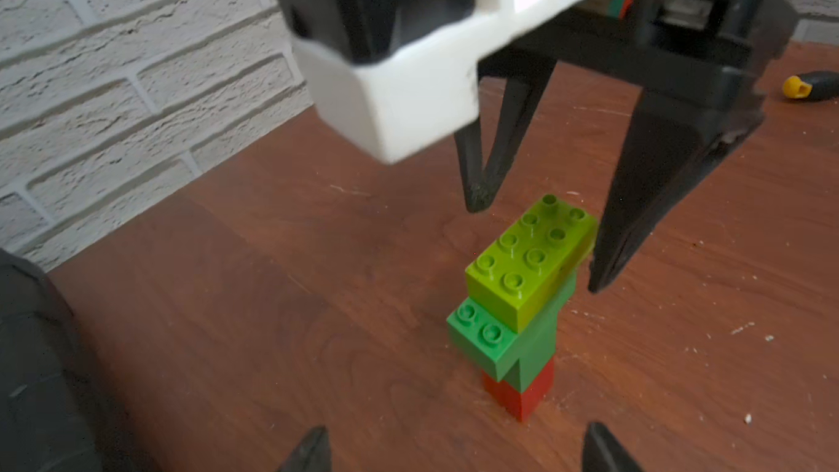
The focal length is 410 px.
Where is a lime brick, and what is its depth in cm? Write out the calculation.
Location: (520, 271)
Edge pixels: (487, 308), (575, 207)
Apparent size = √((575 − 487)² + (308 − 207)²) = 134 px
Actual size ≈ 6.3 cm
Distance = focal length × actual size / apparent size = 410 × 6.3 / 134 = 19.3 cm
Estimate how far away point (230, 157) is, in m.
0.508
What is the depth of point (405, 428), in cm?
25.8
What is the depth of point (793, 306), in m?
0.278
